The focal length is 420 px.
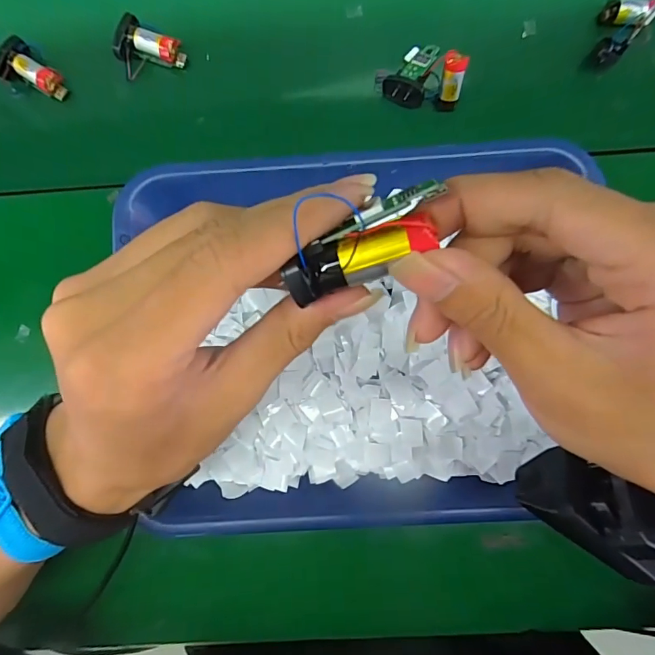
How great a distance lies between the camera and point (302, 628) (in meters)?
0.322

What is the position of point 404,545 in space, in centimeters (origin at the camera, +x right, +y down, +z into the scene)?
(6.1, 17.2, 33.5)

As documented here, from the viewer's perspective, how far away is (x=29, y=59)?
0.326 metres

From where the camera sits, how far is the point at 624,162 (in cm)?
51.7

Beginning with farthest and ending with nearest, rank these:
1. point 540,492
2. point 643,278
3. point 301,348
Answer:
point 540,492
point 301,348
point 643,278

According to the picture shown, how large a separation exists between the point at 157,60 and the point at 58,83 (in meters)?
0.081

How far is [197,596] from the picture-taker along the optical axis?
30.9cm

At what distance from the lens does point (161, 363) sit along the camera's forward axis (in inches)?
4.28

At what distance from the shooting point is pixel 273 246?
0.111 m

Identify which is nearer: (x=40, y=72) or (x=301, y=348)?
(x=301, y=348)

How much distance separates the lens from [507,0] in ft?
1.238

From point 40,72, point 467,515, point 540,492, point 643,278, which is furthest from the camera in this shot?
point 40,72

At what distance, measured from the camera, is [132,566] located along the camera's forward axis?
296mm

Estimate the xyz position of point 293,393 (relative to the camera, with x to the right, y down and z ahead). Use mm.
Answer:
(-24, 46, 295)

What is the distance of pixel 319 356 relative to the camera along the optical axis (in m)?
0.306

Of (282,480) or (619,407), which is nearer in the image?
(619,407)

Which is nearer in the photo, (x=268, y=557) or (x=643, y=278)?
(x=643, y=278)

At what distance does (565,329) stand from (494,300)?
2.6 centimetres

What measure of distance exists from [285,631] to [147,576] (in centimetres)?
11.1

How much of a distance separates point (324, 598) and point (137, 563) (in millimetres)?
142

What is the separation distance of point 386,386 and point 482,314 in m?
0.188

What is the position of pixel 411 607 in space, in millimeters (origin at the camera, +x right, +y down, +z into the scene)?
(64, 214, 325)

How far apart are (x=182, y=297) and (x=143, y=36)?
31.8 cm
